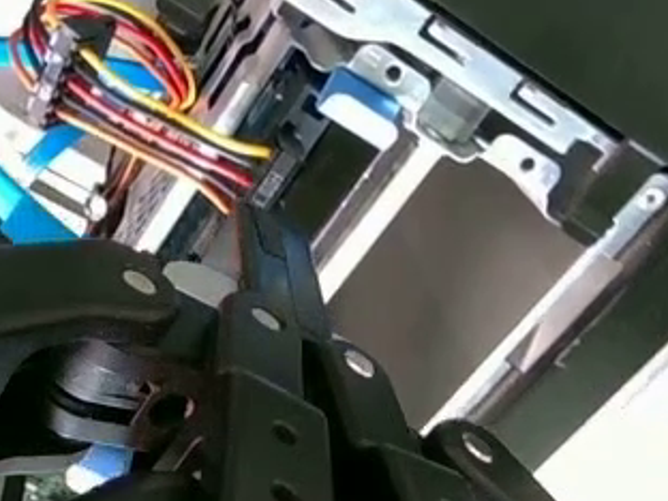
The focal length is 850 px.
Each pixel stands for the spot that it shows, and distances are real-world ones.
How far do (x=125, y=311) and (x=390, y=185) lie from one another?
0.308ft

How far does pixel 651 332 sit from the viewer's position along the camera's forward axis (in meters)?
0.191

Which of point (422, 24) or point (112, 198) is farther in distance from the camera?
point (112, 198)

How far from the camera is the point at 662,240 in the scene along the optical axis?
0.604 feet

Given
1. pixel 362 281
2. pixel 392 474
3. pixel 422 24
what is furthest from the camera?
pixel 362 281

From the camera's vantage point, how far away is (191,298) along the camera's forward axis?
127mm

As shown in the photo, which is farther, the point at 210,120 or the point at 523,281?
the point at 523,281

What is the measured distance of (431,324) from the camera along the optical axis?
0.267 m

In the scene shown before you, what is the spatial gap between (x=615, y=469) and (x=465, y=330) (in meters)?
0.242

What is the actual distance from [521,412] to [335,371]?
0.275ft

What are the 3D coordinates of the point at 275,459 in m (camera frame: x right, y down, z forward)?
(-0.006, 0.022, 0.089)

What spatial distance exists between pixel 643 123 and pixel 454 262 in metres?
0.107

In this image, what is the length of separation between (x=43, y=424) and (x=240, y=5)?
17.1 cm

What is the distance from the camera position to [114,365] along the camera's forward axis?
0.355ft

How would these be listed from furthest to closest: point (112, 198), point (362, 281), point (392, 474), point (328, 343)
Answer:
point (362, 281) → point (112, 198) → point (328, 343) → point (392, 474)

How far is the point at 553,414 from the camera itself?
197mm

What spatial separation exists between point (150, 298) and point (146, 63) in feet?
0.395

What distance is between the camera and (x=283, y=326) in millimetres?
125

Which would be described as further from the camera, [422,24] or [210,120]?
[210,120]

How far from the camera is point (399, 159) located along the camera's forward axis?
18.9 cm

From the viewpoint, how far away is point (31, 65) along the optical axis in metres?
0.168

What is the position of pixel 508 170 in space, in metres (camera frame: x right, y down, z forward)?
(0.036, -0.016, 0.187)

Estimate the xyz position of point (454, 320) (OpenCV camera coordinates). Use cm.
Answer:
(3.4, 2.1, 25.4)
